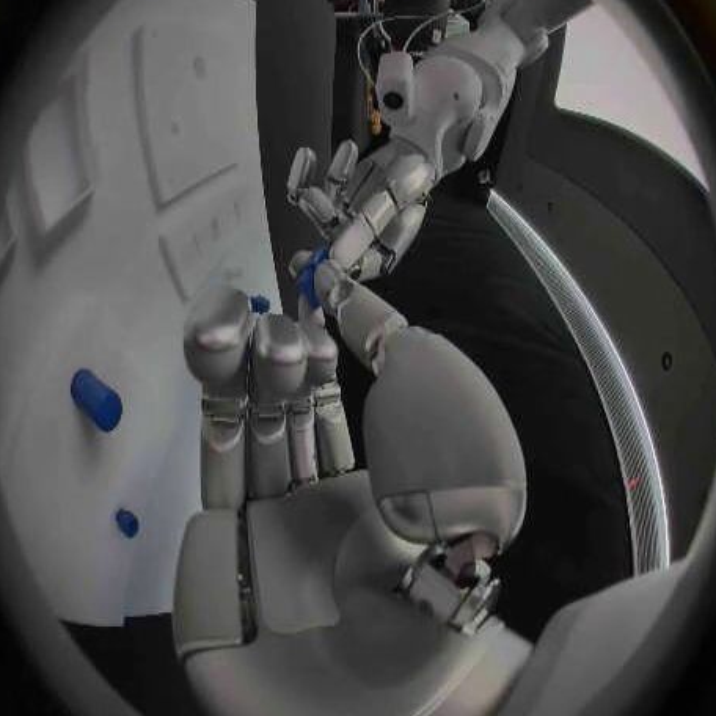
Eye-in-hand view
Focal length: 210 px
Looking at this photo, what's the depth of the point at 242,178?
about 0.175 meters
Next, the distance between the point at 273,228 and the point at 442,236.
about 1.730 meters
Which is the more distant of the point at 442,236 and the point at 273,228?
the point at 442,236
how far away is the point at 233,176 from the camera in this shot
about 0.159 meters
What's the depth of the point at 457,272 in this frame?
about 1.351 meters
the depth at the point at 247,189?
about 0.188 meters
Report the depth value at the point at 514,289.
about 1.302 meters
